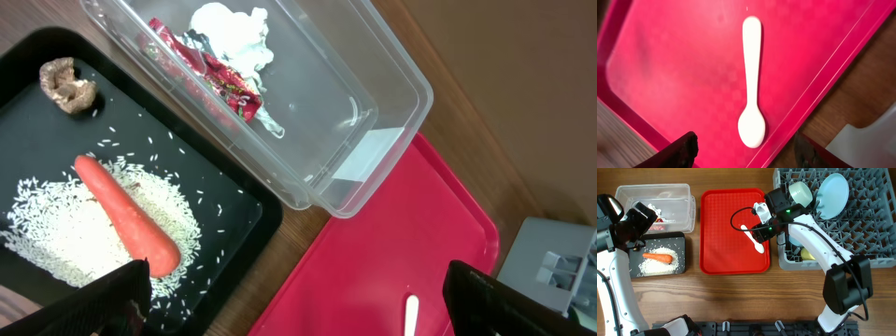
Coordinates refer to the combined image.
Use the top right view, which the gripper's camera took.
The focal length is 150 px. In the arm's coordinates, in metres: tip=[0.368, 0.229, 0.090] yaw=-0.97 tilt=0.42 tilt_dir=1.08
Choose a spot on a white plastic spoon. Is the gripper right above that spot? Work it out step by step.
White plastic spoon: pixel (752, 88)
Spot straight below the gripper: (760, 107)
Offset right in the image ~ -0.010 m
Offset up in the image ~ 0.023 m
Image right, in the arm's axes = (cos(yaw), sin(yaw)) = (cos(-0.97), sin(-0.97)) = (0.565, -0.825)
Image up, in the arm's axes = (-sin(yaw), cos(yaw)) = (0.825, 0.565)
Move = offset right * image right + offset up * image up = -0.010 * (0.565, -0.825) + 0.023 * (0.825, 0.565) = (0.013, 0.021) m
New position = tip + move = (0.368, 0.229) + (0.013, 0.021) = (0.381, 0.250) m
Length of the move = sqrt(0.013**2 + 0.021**2) = 0.025 m
Lined up (within 0.02 m)? 0.025 >= 0.02, so no
